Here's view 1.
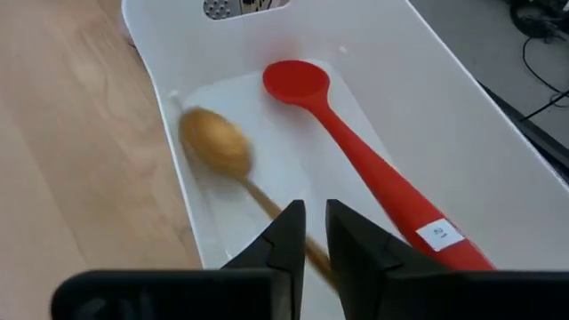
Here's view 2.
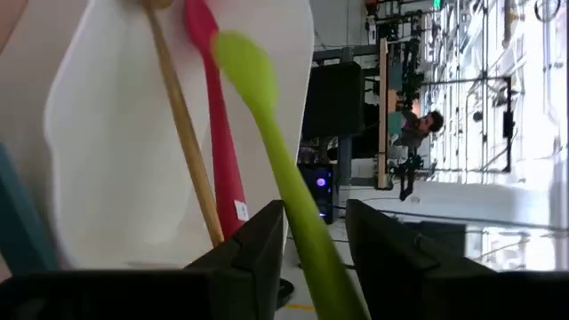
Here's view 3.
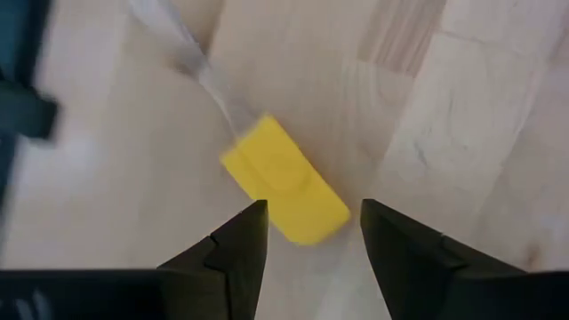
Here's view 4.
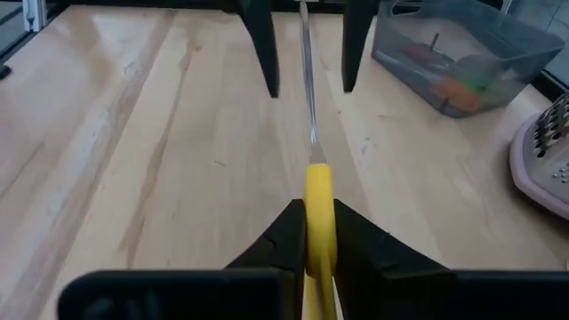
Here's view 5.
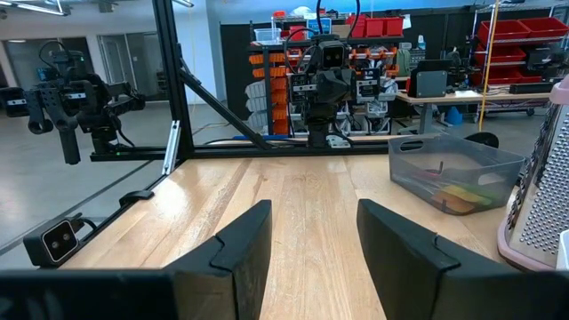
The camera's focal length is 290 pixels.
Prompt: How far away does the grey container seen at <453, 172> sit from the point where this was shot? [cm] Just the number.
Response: 43.7

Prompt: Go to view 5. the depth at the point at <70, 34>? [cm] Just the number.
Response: 454.1

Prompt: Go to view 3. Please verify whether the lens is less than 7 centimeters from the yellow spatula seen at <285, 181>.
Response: no

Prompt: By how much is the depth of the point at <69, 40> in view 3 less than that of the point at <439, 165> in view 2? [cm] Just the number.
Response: 295.3

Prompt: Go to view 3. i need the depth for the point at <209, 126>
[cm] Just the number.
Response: 14.5

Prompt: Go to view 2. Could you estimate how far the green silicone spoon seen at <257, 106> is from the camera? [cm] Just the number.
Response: 13.3

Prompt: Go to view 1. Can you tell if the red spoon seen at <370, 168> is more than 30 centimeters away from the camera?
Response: no

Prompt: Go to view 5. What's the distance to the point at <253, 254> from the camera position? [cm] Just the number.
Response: 7.3

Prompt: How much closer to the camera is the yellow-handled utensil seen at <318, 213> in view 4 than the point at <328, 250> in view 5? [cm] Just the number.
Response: 29.5

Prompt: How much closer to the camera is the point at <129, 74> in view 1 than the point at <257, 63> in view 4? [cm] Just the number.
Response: 18.7

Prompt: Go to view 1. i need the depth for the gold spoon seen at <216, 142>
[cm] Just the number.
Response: 16.6

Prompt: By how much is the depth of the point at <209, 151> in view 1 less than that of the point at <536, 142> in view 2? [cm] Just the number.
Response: 255.2

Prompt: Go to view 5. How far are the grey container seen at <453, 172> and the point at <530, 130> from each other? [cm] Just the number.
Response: 418.3

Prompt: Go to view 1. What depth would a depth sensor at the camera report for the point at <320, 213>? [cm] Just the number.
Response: 17.7

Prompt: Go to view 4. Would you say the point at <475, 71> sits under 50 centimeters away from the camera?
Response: yes

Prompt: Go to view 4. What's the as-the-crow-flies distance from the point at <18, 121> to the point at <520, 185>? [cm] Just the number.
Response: 49.5

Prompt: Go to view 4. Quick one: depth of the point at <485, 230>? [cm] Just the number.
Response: 24.5

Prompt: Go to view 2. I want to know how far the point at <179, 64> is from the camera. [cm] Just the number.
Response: 19.8

